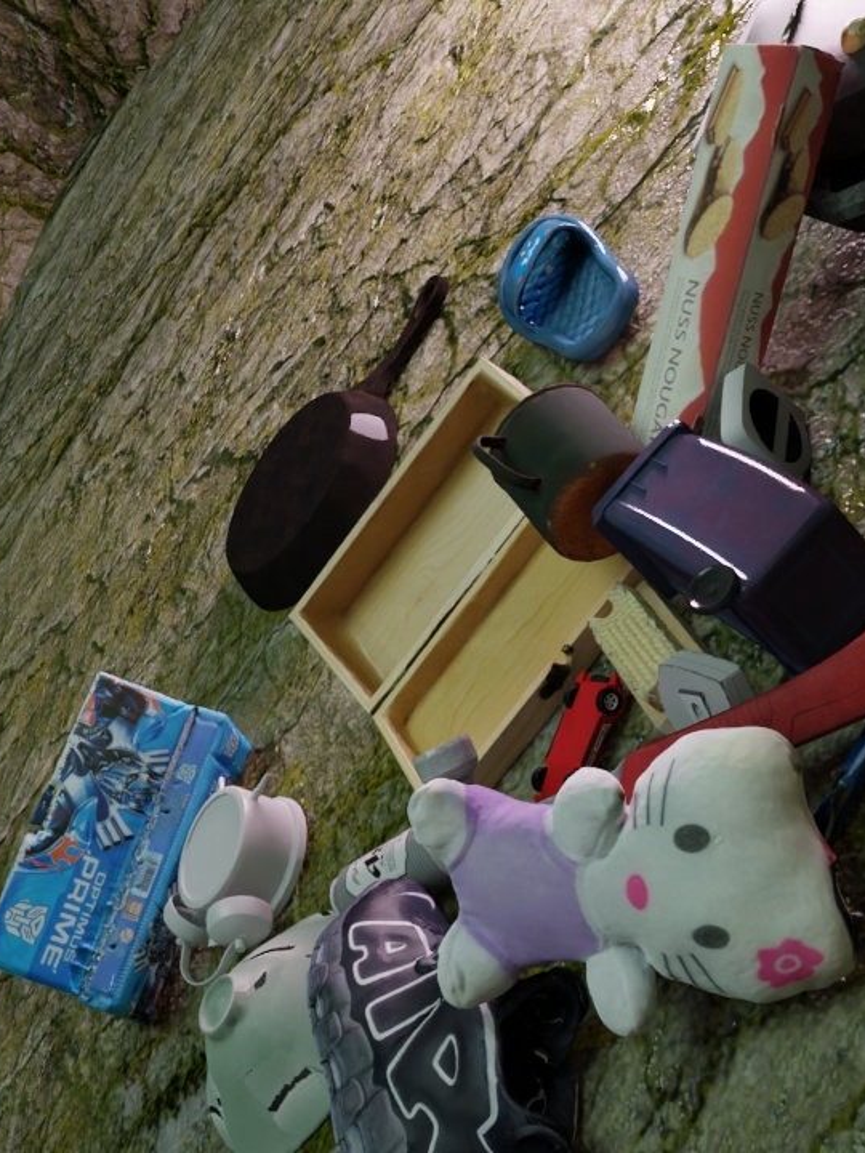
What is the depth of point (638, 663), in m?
0.848
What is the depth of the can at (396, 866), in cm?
95.4
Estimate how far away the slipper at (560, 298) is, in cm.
116.3
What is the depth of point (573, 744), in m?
0.876
